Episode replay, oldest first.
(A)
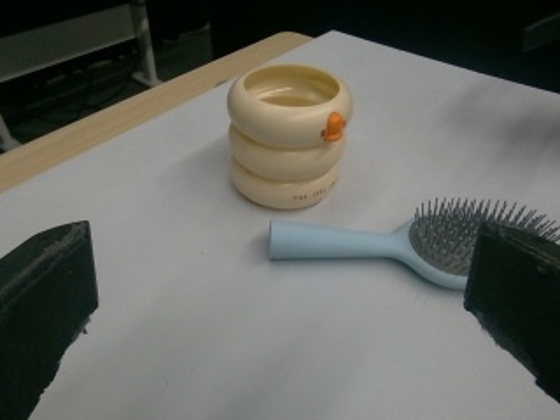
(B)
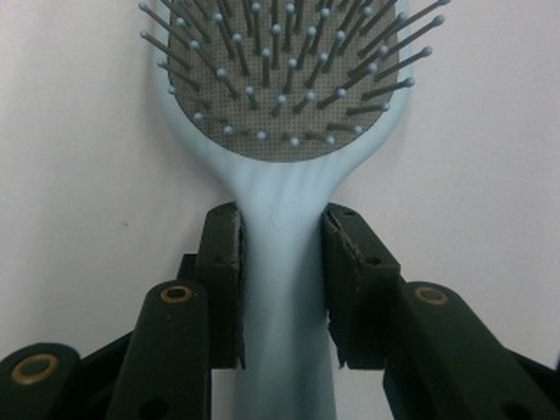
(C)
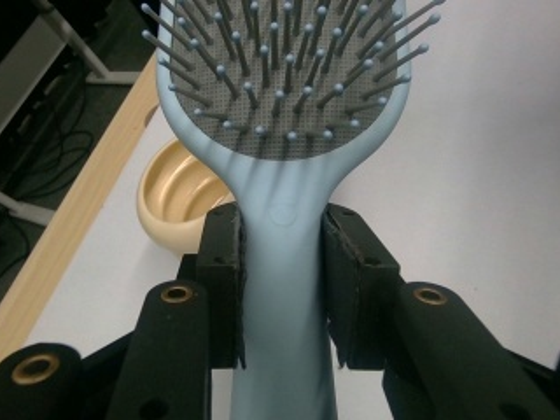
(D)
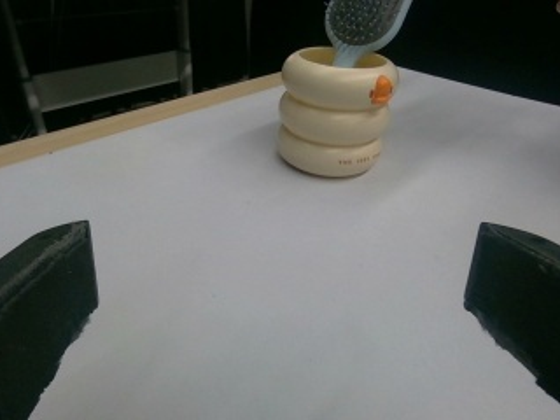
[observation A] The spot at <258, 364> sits 10 inches from the camera.
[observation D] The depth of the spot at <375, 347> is 9 inches.
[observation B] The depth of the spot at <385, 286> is 3 inches.
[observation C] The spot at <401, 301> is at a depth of 3 inches.
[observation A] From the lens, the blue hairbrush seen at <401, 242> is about 12 inches away.
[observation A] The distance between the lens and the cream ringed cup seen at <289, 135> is 11 inches.
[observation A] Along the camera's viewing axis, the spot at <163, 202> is 14 inches out.
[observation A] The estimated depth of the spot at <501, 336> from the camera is 3 inches.
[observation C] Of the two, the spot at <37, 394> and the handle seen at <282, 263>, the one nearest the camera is the spot at <37, 394>.
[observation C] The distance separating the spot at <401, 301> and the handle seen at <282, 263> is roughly 1 inch.
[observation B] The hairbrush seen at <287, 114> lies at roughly 3 inches from the camera.
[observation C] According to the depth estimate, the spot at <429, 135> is 13 inches from the camera.
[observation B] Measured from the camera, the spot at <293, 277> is 3 inches away.
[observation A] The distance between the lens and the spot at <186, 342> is 10 inches.
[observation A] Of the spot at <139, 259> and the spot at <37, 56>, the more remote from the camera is the spot at <37, 56>.
